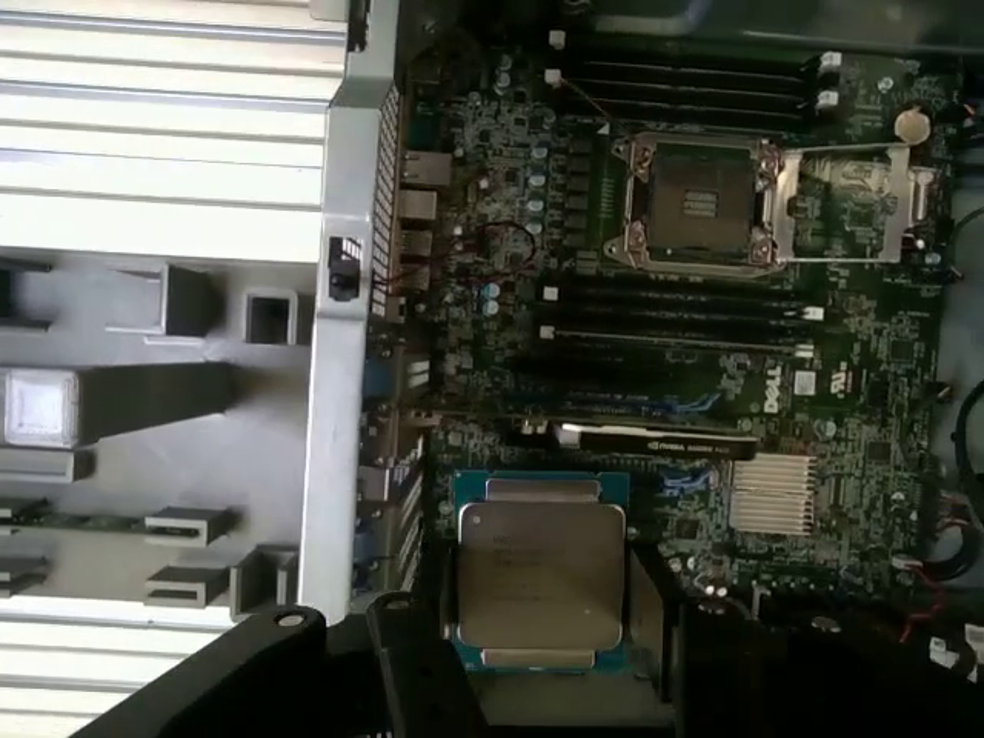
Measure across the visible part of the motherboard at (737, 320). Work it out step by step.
True size ≈ 30.2 cm
Edge pixels: (406, 302), (936, 332)
Size in pixels = sqrt((936 - 406)^2 + (332 - 302)^2) = 531 px
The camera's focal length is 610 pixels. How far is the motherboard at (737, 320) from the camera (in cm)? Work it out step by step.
Distance from the camera = focal length * true size / size in pixels = 610 * 30.2 / 531 = 34.7 cm
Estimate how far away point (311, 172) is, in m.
0.358
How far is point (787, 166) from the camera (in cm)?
33.0
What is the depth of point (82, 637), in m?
0.373
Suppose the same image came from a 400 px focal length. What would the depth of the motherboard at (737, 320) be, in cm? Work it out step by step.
Distance from the camera = focal length * true size / size in pixels = 400 * 30.2 / 531 = 22.7 cm
